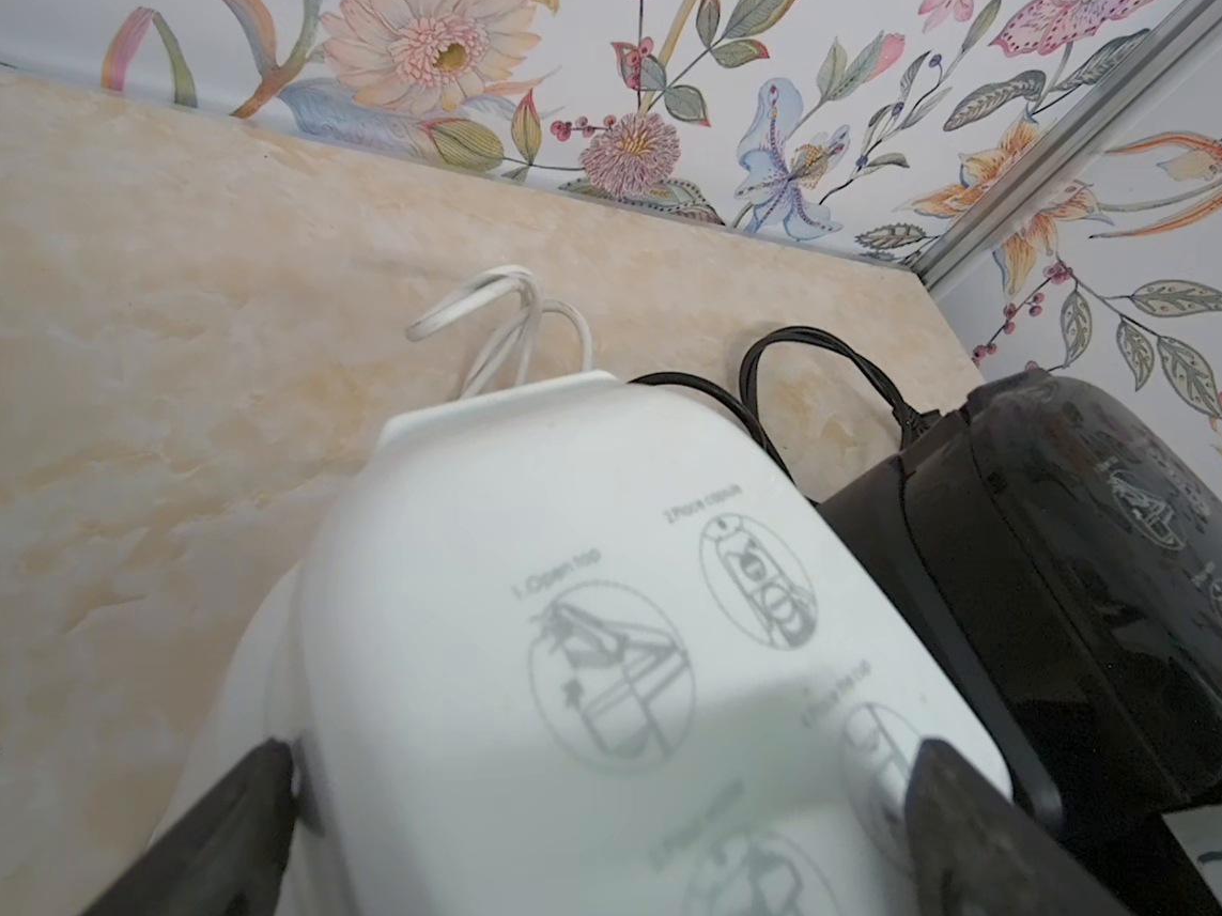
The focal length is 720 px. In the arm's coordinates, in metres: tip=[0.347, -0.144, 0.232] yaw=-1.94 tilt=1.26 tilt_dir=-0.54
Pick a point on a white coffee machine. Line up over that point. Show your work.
White coffee machine: at (588, 642)
Spot straight below the gripper: (605, 786)
Error right in the image ~ -0.010 m
Error up in the image ~ 0.011 m
Image right, in the arm's axes = (cos(yaw), sin(yaw)) = (cos(-1.94), sin(-1.94)) = (-0.361, -0.933)
Image up, in the arm's axes = (-sin(yaw), cos(yaw)) = (0.933, -0.361)
Move = error right * image right + error up * image up = -0.010 * (-0.361, -0.933) + 0.011 * (0.933, -0.361) = (0.014, 0.005) m
Target = tip + move = (0.347, -0.144) + (0.014, 0.005) = (0.361, -0.139) m
Distance to move = sqrt(0.014**2 + 0.005**2) = 0.015 m
Already lined up (within 0.02 m)? 0.015 < 0.02, so yes
